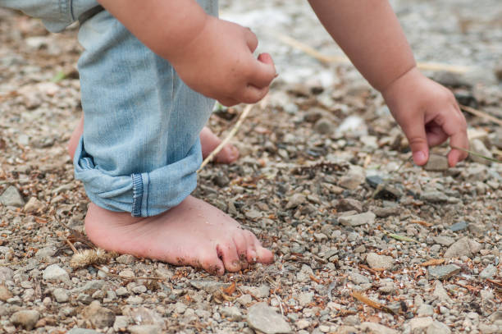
Q1. What's the extra depth of the gray stone seen at 358,219 beyond the point at 118,286? Roughly is fine.
A1. 90 millimetres.

Q2. Work out how far the rolled denim cuff seen at 139,185 is from the camera's viewpoint. Roughly is fine.
A2. 555 millimetres.

Q3. How far is the gray stone seen at 358,219 to the rolled denim cuff seen at 139,185? Roughly is fine.
A3. 176 millimetres.

Q4. camera to the small rock seen at 443,272 distance pls
Roughly is fine.
A4. 556 millimetres.

